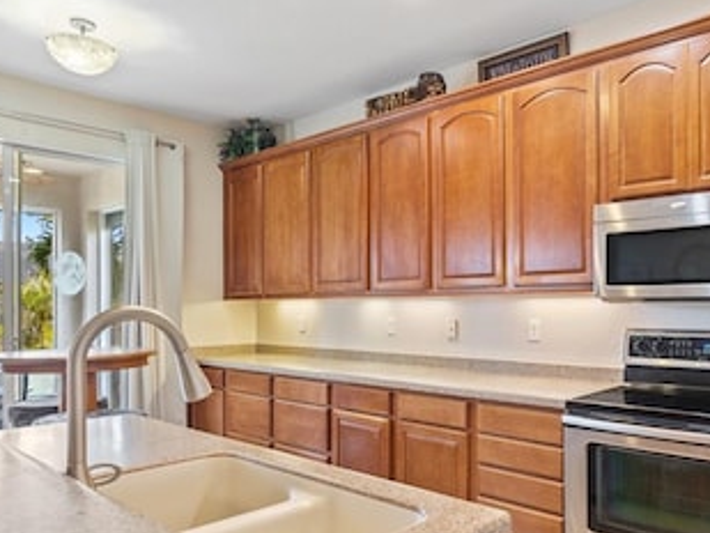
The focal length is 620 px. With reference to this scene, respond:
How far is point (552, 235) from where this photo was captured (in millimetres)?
2826

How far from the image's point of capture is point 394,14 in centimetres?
314

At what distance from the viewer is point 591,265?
105 inches

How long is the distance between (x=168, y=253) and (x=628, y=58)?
3.39 m

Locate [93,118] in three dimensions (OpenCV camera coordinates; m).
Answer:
(-1.67, -0.96, 4.55)

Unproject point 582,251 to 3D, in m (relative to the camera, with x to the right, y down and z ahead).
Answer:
(1.05, -0.07, 2.70)

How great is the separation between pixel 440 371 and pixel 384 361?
0.55m

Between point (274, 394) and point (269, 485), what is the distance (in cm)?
257

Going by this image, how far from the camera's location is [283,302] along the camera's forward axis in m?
5.00

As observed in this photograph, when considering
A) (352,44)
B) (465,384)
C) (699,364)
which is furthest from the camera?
(352,44)

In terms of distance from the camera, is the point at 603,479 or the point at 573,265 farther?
the point at 573,265

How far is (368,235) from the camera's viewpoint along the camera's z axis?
3841 millimetres

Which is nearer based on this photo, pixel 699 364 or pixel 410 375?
pixel 699 364

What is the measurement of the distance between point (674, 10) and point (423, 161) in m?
1.45

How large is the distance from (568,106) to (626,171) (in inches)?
17.6

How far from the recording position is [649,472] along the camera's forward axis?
2084mm

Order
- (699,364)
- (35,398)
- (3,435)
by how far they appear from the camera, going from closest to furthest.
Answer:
(3,435) → (699,364) → (35,398)

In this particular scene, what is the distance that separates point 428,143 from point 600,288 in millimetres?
1345

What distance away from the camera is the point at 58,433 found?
192 cm

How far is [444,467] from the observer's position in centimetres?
292

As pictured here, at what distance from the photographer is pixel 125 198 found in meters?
4.66

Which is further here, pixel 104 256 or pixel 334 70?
pixel 104 256

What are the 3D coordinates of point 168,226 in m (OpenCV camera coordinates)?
(-1.27, -0.27, 4.79)
